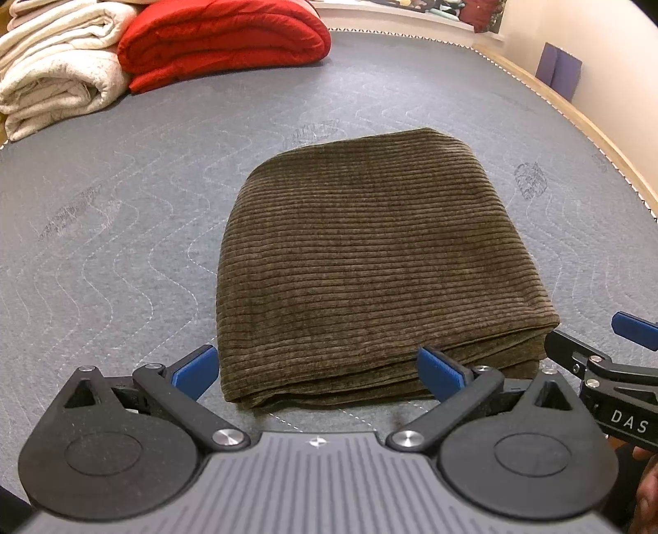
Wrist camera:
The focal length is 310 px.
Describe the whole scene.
A brown ribbed cloth, neatly folded, sits in the middle of a grey quilted surface with a wavy stitched pattern. Folded cream and red fabrics are stacked at the top left, and a pale wall runs along the right. Black gripper parts with blue pads fill the bottom of the view, and another black device with white lettering is at the right edge.
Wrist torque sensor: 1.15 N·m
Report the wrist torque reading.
1.15 N·m
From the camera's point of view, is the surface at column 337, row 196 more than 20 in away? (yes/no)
no
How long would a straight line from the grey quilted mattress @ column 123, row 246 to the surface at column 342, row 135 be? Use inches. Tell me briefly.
Just about 12.6 in.
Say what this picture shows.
A folded brown ribbed cloth lies on a grey quilted surface in front of a black gripper with blue-tipped fingers.
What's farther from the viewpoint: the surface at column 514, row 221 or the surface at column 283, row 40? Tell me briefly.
I think the surface at column 283, row 40.
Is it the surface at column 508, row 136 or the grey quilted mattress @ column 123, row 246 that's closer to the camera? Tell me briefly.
It looks like the grey quilted mattress @ column 123, row 246 is nearer.
